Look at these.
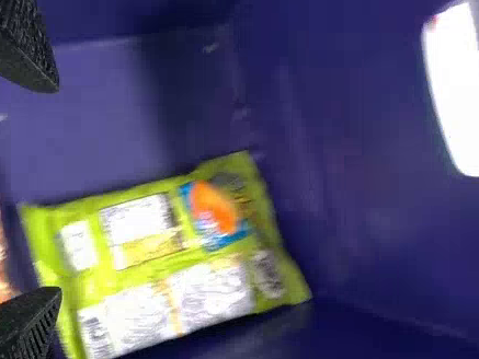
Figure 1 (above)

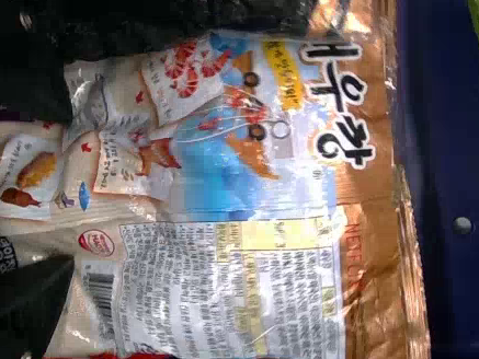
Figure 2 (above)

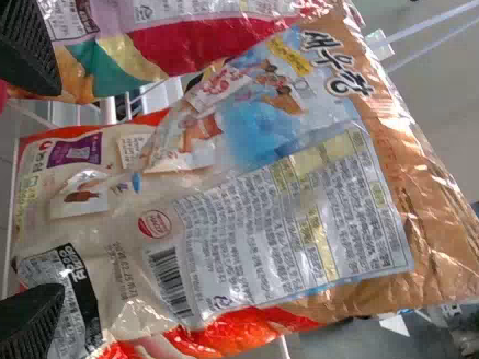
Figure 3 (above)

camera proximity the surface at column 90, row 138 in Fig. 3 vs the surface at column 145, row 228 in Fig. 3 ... the surface at column 145, row 228 in Fig. 3
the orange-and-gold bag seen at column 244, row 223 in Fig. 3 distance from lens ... 17.6 centimeters
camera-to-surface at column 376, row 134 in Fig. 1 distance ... 32.3 centimeters
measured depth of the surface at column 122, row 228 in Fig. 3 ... 18.8 centimeters
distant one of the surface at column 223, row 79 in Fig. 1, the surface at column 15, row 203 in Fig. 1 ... the surface at column 223, row 79 in Fig. 1
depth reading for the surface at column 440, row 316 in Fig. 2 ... 19.4 centimeters
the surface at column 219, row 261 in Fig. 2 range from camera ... 15.9 centimeters
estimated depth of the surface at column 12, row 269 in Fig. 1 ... 38.4 centimeters
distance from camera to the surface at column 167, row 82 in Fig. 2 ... 16.7 centimeters
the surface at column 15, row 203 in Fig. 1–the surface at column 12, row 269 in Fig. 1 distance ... 6.1 centimeters
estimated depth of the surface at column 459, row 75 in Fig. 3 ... 126.1 centimeters
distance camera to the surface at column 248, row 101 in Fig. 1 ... 47.0 centimeters
